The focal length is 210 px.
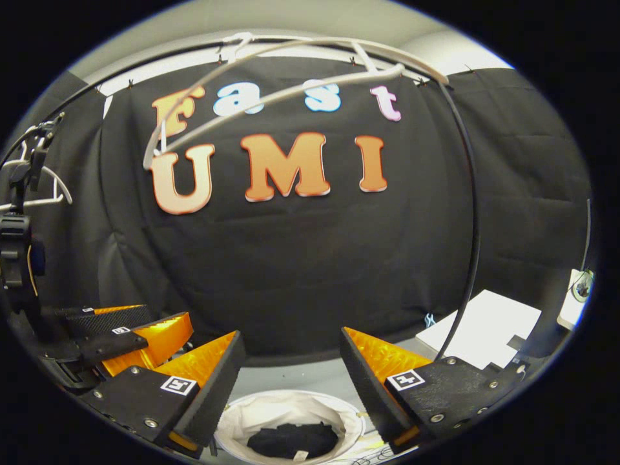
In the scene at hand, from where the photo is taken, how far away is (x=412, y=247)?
1.033 m

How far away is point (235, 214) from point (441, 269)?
1.223 metres

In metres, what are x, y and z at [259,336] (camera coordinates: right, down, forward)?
(-0.252, 0.620, 0.927)

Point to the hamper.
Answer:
(347, 420)

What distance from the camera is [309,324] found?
3.172 feet

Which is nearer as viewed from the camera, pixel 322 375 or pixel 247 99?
pixel 247 99

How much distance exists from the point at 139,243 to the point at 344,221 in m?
0.942

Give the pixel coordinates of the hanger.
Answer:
[286, 90]

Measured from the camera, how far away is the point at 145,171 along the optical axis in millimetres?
660

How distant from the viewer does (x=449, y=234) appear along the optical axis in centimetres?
108.6

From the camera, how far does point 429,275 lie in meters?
1.104

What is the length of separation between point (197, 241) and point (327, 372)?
109.8 centimetres

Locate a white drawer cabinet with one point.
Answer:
(486, 323)

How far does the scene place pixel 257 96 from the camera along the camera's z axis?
73.8 cm

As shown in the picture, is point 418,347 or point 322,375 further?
point 322,375

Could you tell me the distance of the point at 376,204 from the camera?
3.079 ft

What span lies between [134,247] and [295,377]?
121.1cm

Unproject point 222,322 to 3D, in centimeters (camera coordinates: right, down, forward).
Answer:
(-42.9, 51.6, 87.5)

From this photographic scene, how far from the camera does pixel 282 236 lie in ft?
2.742

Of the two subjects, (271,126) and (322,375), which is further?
(322,375)
